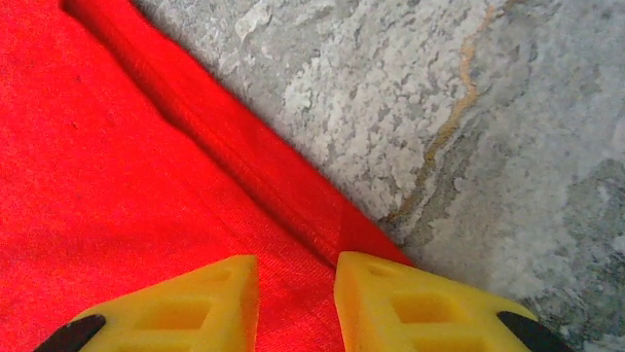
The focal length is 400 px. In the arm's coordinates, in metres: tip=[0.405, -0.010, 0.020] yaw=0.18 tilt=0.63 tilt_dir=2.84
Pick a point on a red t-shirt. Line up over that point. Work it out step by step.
Red t-shirt: at (89, 129)
Where the gripper would land: (312, 263)
Offset right in the picture ≈ -0.084 m
Offset up in the picture ≈ 0.026 m
Picture right, in the arm's axes = (cos(yaw), sin(yaw)) = (cos(0.18), sin(0.18)) = (0.984, 0.179)
Picture up, in the arm's axes = (-sin(yaw), cos(yaw)) = (-0.179, 0.984)
Move = offset right × picture right + offset up × picture up = -0.084 × (0.984, 0.179) + 0.026 × (-0.179, 0.984) = (-0.087, 0.011) m
Target = tip + move = (0.405, -0.010) + (-0.087, 0.011) = (0.318, 0.001) m
Distance to move = √((-0.087)² + 0.011²) = 0.088 m
Lined up before moving (within 0.02 m)? 0.088 ≥ 0.02, so no
